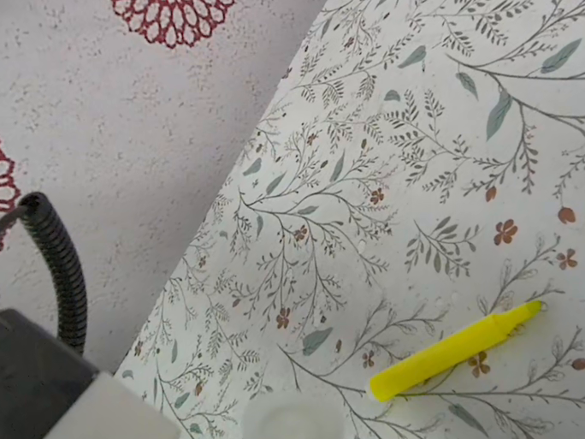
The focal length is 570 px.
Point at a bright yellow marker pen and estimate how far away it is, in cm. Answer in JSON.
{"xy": [489, 329], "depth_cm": 33.3}
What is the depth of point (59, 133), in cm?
67.7
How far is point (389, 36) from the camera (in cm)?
57.8
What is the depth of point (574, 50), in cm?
39.5
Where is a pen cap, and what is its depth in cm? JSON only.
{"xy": [295, 425], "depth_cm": 8.8}
